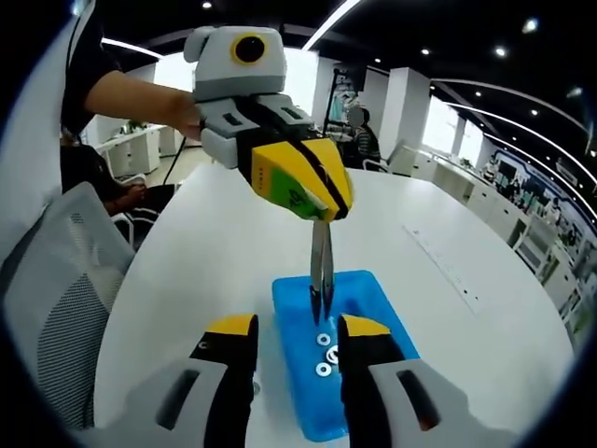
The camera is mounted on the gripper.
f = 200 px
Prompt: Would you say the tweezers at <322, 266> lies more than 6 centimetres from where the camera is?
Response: yes

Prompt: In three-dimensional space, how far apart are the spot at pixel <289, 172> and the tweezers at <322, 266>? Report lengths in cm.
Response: 6.0 centimetres

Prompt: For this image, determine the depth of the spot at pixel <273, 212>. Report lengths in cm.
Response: 42.2 centimetres

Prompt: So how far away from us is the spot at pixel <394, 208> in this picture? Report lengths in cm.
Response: 53.1 centimetres

